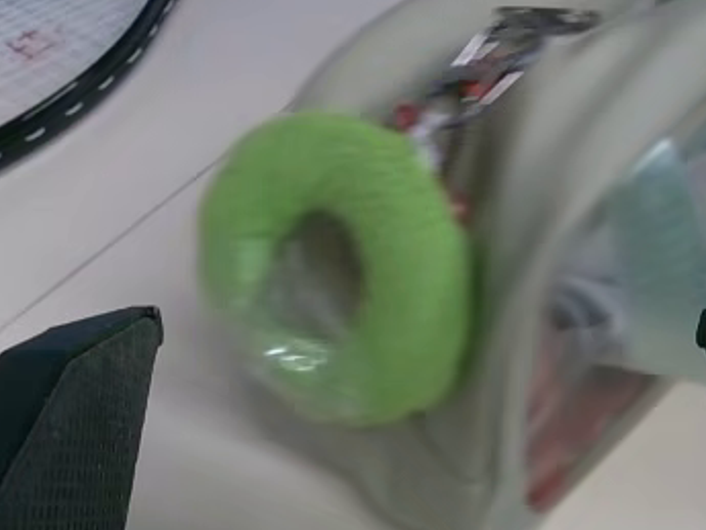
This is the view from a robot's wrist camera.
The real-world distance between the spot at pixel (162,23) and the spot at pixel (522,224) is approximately 39.6 centimeters.
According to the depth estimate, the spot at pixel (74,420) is 7.5 centimeters from the camera.
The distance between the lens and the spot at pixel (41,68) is 46.9 centimeters.
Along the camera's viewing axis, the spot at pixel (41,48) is 48.5 centimeters out.
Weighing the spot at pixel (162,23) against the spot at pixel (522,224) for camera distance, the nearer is the spot at pixel (522,224).
